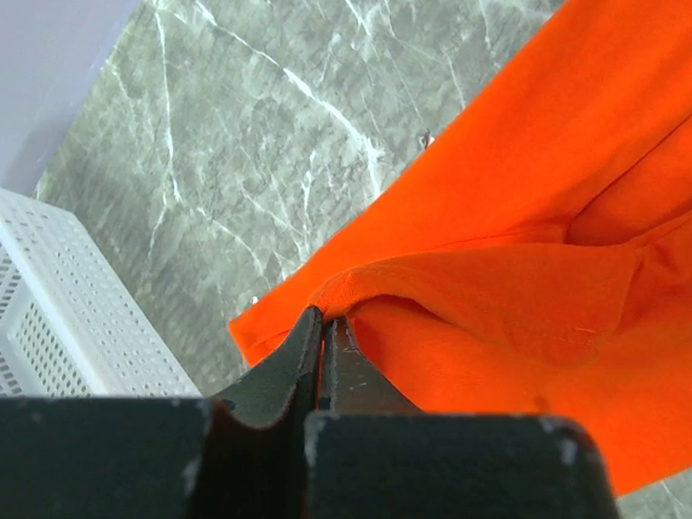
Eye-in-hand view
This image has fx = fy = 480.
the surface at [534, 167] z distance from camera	26 cm.
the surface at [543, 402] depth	25 cm.
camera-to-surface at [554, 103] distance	25 cm.
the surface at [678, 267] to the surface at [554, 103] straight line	10 cm.
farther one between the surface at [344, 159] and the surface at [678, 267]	The surface at [344, 159].
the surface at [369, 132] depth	32 cm.
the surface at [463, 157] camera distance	28 cm.
